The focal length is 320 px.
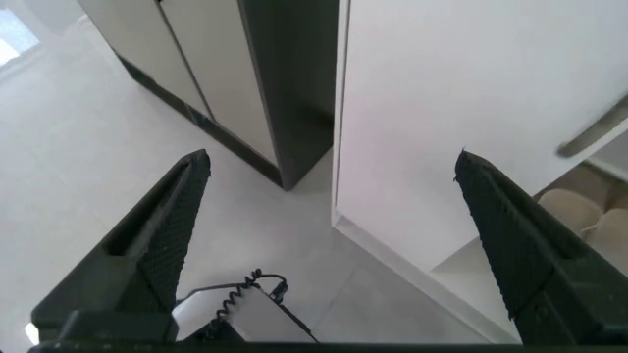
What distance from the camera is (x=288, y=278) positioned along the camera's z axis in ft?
2.92

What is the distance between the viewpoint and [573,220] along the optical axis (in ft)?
1.70

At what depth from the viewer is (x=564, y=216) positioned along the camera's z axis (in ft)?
1.72

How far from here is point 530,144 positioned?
28.1 centimetres

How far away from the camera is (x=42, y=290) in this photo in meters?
0.91

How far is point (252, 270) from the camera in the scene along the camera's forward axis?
2.978 feet

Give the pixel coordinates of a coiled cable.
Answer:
[233,296]

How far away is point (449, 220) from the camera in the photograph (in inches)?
17.89
